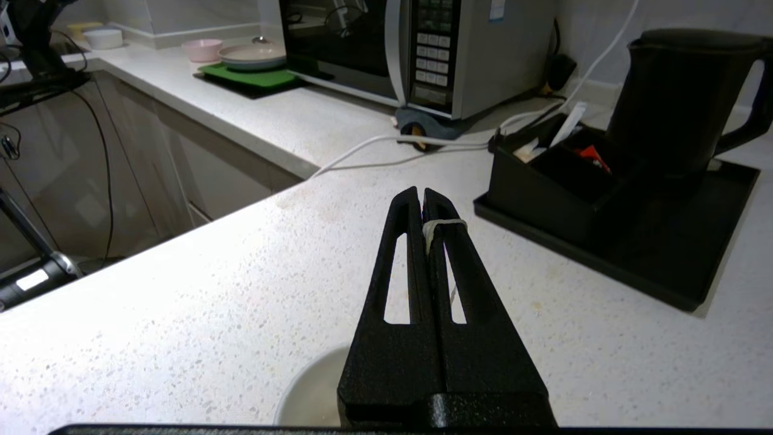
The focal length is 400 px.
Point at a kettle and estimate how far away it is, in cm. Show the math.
Location: (691, 62)
Edges: (687, 176), (694, 29)
Apparent span = sqrt((694 - 687)**2 + (176 - 29)**2) = 147 px
Actual span ~ 17.3 cm
Distance from the camera = focal length * actual span / apparent span = 400 * 17.3 / 147 = 47.1 cm
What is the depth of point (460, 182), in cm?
55.0
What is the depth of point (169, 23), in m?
1.297
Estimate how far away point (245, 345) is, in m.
0.328
